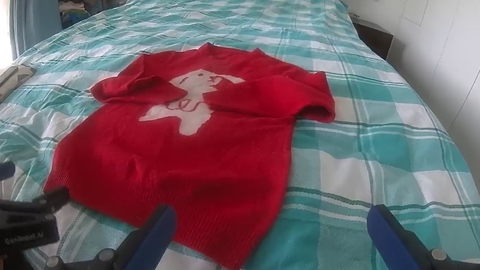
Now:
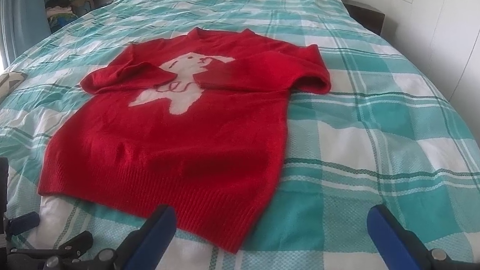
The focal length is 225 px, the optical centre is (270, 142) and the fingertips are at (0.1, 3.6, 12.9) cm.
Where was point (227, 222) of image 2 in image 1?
[231, 244]
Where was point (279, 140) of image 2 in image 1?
[282, 168]
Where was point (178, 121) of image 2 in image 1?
[187, 142]
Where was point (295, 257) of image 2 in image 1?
out of view
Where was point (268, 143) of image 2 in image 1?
[272, 171]
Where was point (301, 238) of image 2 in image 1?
[297, 261]
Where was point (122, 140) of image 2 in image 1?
[132, 156]
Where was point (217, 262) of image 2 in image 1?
out of view
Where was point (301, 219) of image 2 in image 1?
[298, 245]
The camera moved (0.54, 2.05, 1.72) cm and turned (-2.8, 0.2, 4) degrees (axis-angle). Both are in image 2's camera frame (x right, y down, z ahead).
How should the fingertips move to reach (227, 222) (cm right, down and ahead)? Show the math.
Same point in image 1: (231, 244)
Lens distortion: too large to triangulate
Estimated depth ≈ 19.1 cm
Right of the camera ≈ -3.9 cm
Down from the camera ≈ 7.3 cm
From the fingertips = (right, down, depth) - fingertips = (-3.9, 7.3, 19.1) - (0.1, 3.6, 12.9) = (-4.0, 3.7, 6.2) cm
Is that point where the fingertips would close? no
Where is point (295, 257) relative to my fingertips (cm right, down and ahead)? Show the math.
Same point in image 1: out of view, so can't triangulate
Estimated depth ≈ 17.7 cm
Right of the camera ≈ 2.1 cm
Down from the camera ≈ 10.0 cm
From the fingertips = (right, down, depth) - fingertips = (2.1, 10.0, 17.7) - (0.1, 3.6, 12.9) = (2.0, 6.4, 4.8) cm
Is that point where the fingertips would close? no
